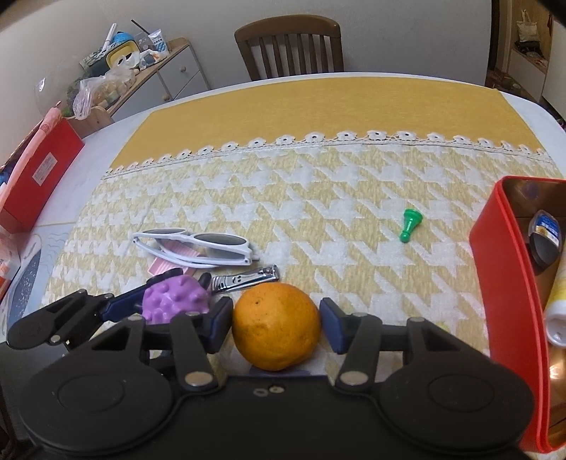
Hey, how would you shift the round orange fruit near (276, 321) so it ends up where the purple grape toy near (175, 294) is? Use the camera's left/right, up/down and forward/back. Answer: Left 2.6 inches, then up 0.1 inches, then forward 1.8 inches
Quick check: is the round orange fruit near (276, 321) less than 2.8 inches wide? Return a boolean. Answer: True
